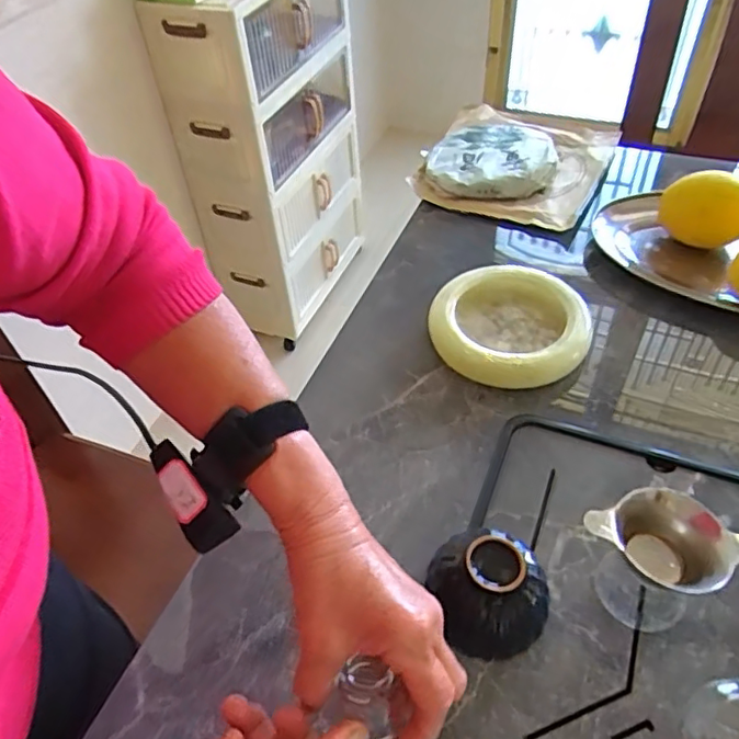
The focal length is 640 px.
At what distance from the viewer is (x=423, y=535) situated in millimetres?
514

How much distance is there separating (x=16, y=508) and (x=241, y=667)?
273 millimetres

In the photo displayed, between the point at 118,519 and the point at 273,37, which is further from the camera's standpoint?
the point at 273,37

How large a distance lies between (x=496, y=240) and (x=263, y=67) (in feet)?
2.649

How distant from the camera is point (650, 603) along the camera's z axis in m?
0.469

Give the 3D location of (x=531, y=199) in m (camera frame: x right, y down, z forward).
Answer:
(0.202, -0.213, 0.800)

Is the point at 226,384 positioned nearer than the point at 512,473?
Yes

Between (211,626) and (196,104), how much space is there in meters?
1.086

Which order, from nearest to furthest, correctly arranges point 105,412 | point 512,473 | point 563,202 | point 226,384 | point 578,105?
point 226,384
point 512,473
point 563,202
point 105,412
point 578,105

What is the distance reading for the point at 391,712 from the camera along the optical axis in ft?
1.253

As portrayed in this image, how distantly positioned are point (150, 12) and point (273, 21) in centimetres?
26.5

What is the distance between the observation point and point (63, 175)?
0.978ft

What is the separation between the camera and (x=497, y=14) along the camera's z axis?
2369mm

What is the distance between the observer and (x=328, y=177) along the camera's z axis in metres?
1.603

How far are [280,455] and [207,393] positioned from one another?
0.188ft

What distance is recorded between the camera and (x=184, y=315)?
1.218 ft

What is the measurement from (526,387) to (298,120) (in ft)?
3.635

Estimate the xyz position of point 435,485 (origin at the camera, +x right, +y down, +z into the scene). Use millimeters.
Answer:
(56, 99, 552)

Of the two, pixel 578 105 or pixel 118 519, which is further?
pixel 578 105

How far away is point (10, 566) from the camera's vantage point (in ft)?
0.747

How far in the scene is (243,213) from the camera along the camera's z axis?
1422mm

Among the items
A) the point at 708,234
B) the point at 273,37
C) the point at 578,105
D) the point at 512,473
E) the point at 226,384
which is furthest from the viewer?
the point at 578,105

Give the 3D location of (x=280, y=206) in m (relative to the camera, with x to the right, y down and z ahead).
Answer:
(-0.205, -0.374, 1.444)
